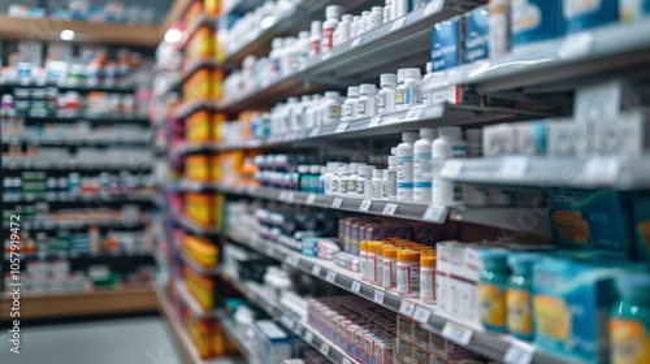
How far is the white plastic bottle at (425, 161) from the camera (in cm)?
198.9
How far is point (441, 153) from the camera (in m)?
1.863
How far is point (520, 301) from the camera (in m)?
1.536
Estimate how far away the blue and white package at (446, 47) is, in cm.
191.0
